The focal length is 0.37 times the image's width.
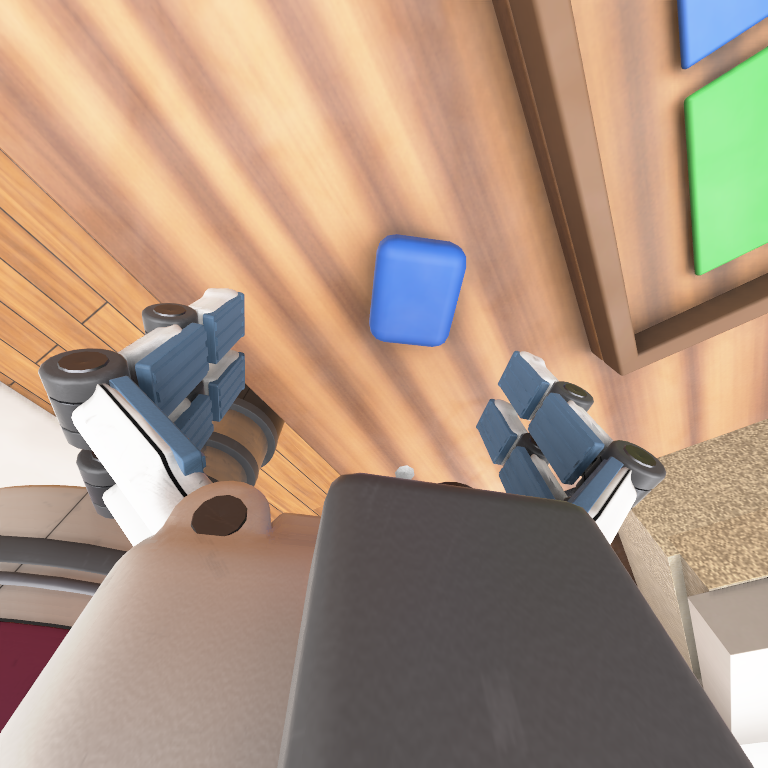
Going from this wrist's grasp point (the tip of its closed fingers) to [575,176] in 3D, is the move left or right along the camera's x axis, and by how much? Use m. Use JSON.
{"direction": "right", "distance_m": 0.089}

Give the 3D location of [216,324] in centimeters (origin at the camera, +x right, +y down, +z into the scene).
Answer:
(-5.7, -2.0, 10.7)

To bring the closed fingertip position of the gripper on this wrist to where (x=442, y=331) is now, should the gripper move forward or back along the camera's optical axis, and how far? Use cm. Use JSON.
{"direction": "forward", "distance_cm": 3.6}

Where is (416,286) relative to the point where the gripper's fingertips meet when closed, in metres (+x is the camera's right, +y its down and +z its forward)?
(0.021, -0.045, 0.020)

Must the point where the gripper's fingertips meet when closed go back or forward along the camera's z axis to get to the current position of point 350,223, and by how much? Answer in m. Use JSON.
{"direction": "forward", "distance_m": 0.030}

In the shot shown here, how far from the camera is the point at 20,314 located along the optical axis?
1.018 m

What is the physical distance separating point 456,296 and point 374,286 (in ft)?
0.152

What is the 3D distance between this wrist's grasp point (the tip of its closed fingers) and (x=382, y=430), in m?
0.125

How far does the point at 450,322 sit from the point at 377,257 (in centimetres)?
5.6

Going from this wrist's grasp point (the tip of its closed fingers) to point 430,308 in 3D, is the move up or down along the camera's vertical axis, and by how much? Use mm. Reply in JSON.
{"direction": "up", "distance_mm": 35}

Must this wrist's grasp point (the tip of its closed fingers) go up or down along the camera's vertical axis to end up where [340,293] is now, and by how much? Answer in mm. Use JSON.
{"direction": "up", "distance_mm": 51}

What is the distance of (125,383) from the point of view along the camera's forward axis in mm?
70

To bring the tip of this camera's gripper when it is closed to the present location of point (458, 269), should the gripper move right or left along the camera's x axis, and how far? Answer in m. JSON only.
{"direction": "right", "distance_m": 0.043}

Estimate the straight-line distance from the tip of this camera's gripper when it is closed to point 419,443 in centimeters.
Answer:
14.3

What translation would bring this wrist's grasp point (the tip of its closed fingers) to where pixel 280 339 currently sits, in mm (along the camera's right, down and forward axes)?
(-68, -23, 68)

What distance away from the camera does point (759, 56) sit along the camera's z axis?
0.129 meters

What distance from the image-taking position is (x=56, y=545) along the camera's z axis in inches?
7.82

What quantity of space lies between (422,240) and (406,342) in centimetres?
5.7

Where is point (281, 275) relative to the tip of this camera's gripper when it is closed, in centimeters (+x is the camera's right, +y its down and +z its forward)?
(-6.0, -6.0, 4.5)

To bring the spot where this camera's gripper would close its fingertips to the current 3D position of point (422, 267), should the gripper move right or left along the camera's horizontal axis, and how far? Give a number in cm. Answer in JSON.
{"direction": "right", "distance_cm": 2.4}
